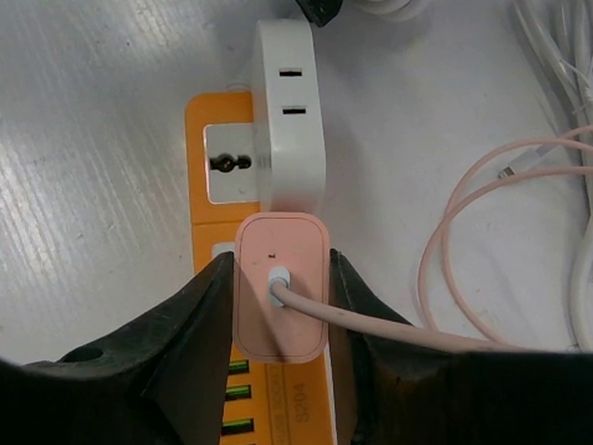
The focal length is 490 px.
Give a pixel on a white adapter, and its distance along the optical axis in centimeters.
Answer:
(291, 108), 15.1 centimeters

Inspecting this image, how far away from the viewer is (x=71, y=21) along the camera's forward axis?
0.751ft

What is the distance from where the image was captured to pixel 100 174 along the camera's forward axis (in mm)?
221

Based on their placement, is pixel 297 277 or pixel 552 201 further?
pixel 552 201

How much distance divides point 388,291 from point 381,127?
0.268ft

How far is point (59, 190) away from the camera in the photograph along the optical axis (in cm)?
21.8

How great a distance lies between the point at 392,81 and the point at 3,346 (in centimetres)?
21.8

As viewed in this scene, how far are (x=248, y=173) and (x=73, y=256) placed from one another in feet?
0.295

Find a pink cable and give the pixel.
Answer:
(512,177)

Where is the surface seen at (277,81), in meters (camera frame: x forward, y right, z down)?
(0.152, -0.006, -0.044)

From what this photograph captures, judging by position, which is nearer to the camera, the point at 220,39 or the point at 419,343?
the point at 419,343

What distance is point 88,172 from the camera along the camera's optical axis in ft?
0.724

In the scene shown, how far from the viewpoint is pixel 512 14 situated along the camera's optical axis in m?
0.266

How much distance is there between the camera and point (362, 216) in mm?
237

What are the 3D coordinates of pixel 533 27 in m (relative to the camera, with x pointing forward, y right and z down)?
(0.252, 0.126, -0.103)

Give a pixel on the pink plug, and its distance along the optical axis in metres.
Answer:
(281, 301), 0.104 metres

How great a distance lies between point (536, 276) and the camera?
0.809 feet

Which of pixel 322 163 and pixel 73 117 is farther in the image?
pixel 73 117

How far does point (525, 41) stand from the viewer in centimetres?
26.5

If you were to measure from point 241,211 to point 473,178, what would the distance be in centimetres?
12.9
